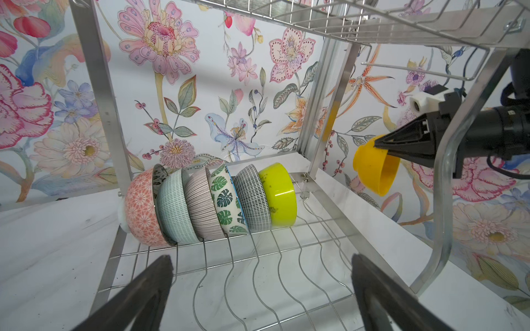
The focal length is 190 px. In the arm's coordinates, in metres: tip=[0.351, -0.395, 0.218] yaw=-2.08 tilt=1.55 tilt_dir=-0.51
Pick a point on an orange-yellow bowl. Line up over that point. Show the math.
Orange-yellow bowl: at (375, 171)
Where the gripper would land: below the picture
Gap right in the picture ≈ 0.213 m
Gap up in the picture ≈ 0.218 m
Picture right, in the arm's axes = (cos(yaw), sin(yaw)) = (cos(-2.08), sin(-2.08)) = (-0.487, -0.873)
Picture up, in the arm's axes = (-sin(yaw), cos(yaw)) = (0.873, -0.487)
Move = gap right × picture right + gap up × picture up = 0.213 × (-0.487, -0.873) + 0.218 × (0.873, -0.487) = (0.087, -0.292) m
Target = tip + move = (0.351, -0.395) + (0.087, -0.292) = (0.438, -0.687) m
Length of the move = √(0.087² + (-0.292)²) = 0.305 m
Lined up before moving (within 0.02 m)? 0.305 ≥ 0.02, so no
